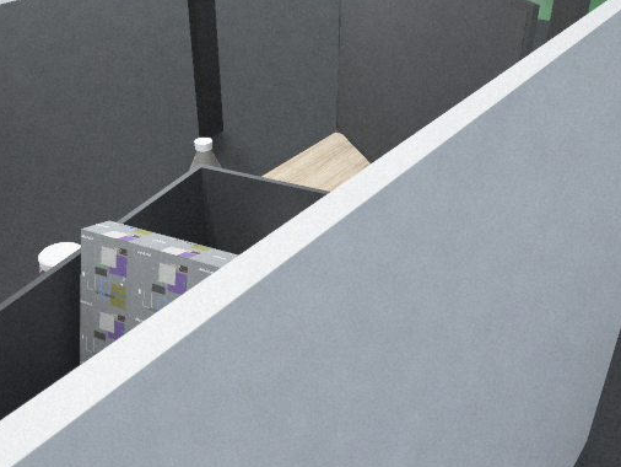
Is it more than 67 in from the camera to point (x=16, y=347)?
no

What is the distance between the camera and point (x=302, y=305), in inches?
approximately 13.8 in

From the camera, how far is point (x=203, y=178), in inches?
approximately 47.0 in

